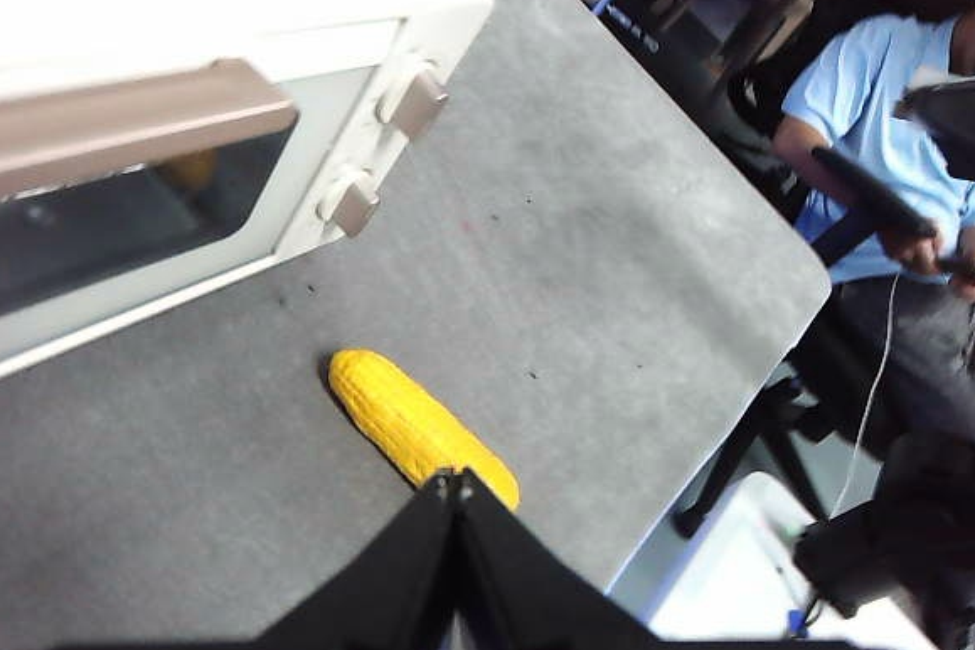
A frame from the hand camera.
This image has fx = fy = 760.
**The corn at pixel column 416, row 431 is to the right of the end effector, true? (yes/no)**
no

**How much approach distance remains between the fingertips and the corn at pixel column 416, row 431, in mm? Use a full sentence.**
Along the gripper's pointing direction, the corn at pixel column 416, row 431 lies ahead of the fingertips by 268 mm.

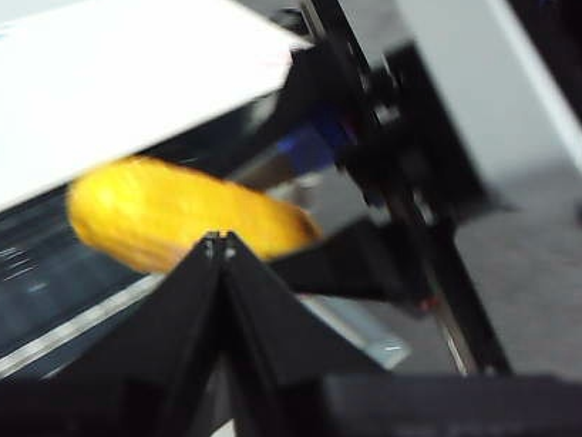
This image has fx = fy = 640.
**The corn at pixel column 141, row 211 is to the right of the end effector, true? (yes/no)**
no

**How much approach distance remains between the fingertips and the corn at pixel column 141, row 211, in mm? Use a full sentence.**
Along the gripper's pointing direction, the corn at pixel column 141, row 211 lies ahead of the fingertips by 98 mm.

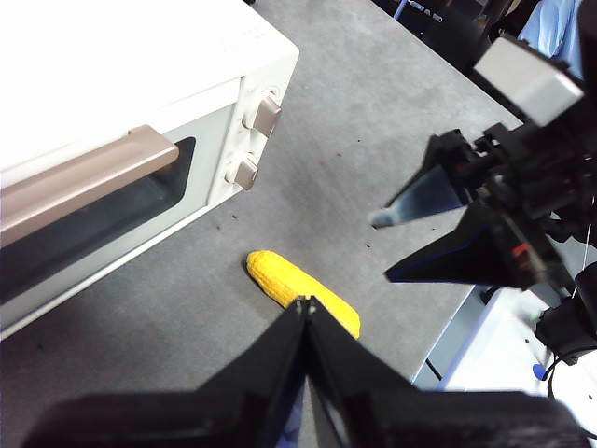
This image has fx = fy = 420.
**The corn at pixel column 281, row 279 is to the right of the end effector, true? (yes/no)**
no

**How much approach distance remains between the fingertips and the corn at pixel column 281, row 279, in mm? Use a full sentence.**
Along the gripper's pointing direction, the corn at pixel column 281, row 279 lies ahead of the fingertips by 265 mm.

